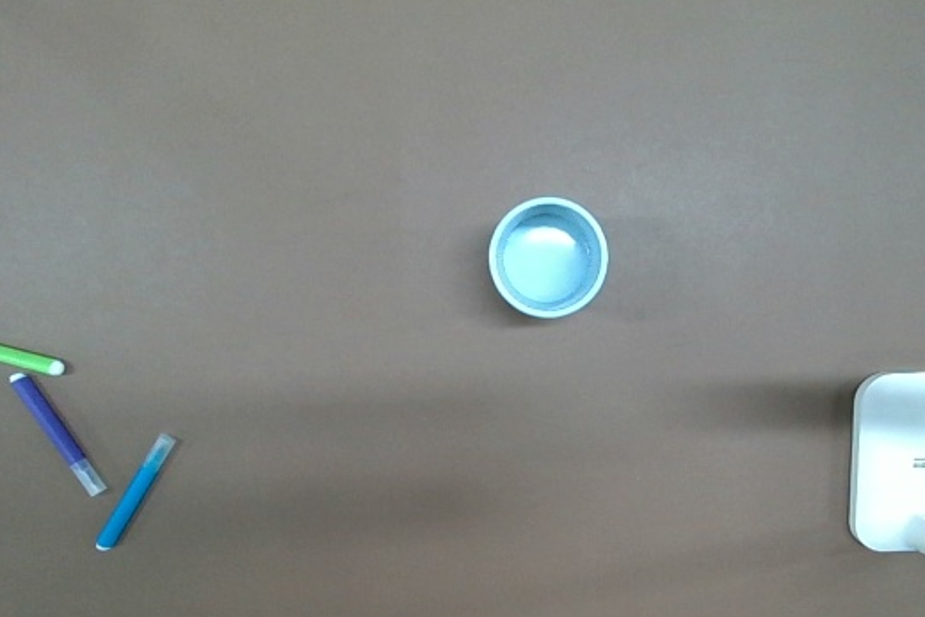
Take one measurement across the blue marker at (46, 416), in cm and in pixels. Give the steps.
True size ≈ 13.1 cm
Endpoints: (16, 374), (100, 491)
Apparent size = √((100 - 16)² + (491 - 374)²) = 144 px
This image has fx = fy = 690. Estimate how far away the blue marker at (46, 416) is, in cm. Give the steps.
Depth = focal length × true size / apparent size = 690 × 13.1 / 144 = 62.8 cm
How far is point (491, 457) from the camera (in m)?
0.646
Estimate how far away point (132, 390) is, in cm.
64.2
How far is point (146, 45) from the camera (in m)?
0.589
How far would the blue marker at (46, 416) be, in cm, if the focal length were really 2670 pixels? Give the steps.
Depth = focal length × true size / apparent size = 2670 × 13.1 / 144 = 242.9 cm
